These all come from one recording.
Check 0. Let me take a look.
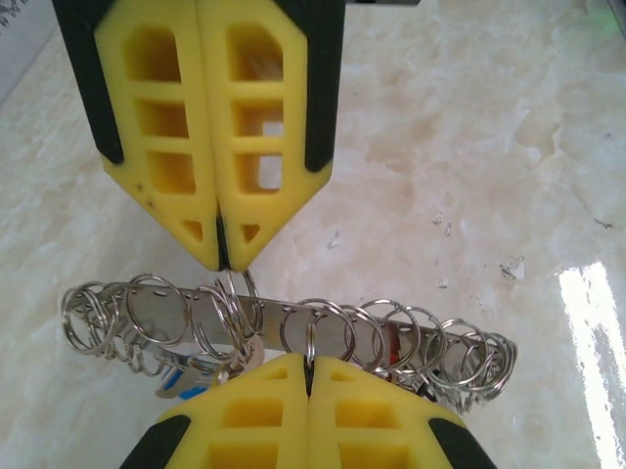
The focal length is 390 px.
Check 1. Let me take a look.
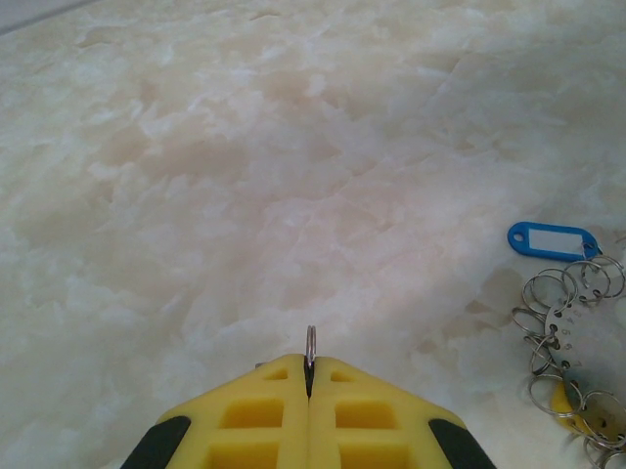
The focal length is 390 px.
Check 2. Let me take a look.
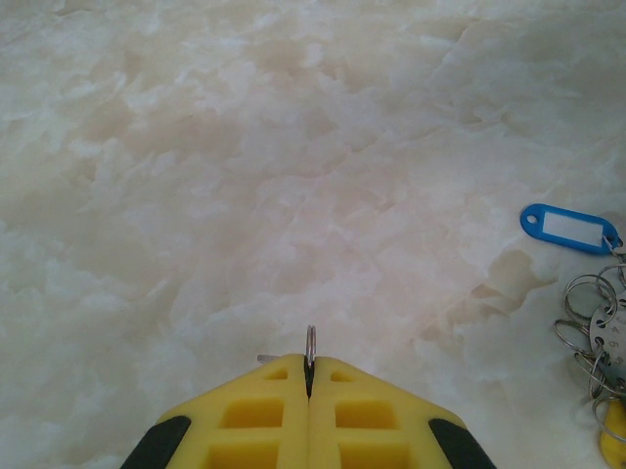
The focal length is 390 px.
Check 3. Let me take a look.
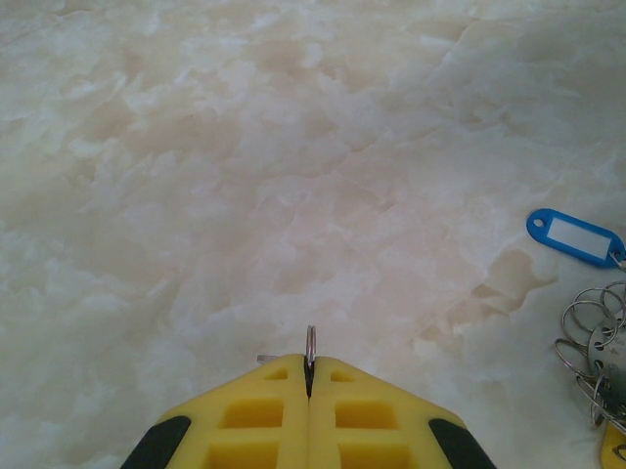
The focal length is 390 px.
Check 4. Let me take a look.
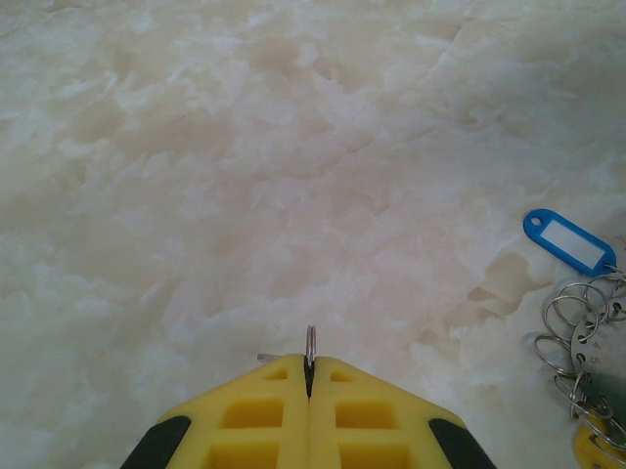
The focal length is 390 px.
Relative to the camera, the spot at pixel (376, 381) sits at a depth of 7.8 cm.
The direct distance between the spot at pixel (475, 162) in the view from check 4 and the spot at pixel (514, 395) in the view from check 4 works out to 13.2 cm.
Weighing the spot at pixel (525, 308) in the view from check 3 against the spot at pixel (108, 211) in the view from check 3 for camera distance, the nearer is the spot at pixel (525, 308) in the view from check 3.
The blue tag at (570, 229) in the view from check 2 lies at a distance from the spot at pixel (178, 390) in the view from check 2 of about 22.6 cm.
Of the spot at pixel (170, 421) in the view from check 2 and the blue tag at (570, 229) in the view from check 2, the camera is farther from the blue tag at (570, 229) in the view from check 2.
